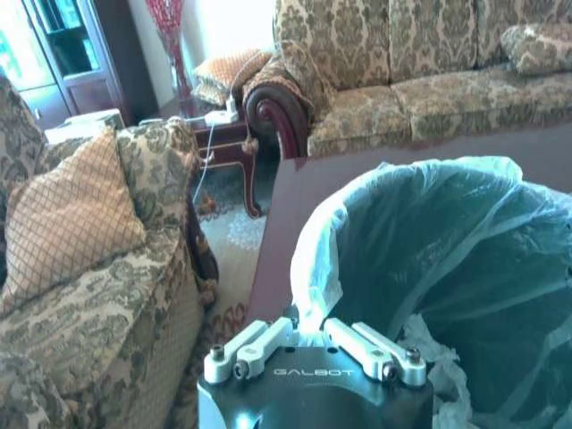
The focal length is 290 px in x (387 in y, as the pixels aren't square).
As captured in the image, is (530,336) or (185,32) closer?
(530,336)

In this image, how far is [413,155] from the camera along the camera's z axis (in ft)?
3.474

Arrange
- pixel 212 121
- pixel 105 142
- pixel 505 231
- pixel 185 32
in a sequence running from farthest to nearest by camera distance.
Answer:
pixel 185 32 → pixel 212 121 → pixel 105 142 → pixel 505 231

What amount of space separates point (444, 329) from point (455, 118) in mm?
1406

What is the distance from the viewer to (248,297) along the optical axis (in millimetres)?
1480

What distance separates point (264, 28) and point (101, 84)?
4.179ft

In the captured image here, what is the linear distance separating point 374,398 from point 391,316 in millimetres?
168

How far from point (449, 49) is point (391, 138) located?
2.656ft

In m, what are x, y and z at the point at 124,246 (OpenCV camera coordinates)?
(-0.584, 0.076, 1.023)

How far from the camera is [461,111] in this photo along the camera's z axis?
1427 mm

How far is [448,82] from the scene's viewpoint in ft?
5.542

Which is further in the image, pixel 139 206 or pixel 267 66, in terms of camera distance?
pixel 267 66

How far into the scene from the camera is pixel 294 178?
1111 millimetres

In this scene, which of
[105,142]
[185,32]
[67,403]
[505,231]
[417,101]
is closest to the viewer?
[505,231]

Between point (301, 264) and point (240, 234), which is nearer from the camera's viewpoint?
point (301, 264)

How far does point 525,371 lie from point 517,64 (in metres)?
1.841

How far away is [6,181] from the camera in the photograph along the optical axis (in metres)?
1.114

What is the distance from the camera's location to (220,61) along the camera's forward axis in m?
1.978

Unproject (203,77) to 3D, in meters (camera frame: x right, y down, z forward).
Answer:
(-0.597, -0.727, 2.002)

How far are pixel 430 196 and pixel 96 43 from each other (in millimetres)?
2496

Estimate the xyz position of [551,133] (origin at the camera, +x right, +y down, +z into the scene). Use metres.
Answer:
(0.933, -0.224, 1.027)

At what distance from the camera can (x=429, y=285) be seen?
259mm

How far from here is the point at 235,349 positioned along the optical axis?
0.436ft
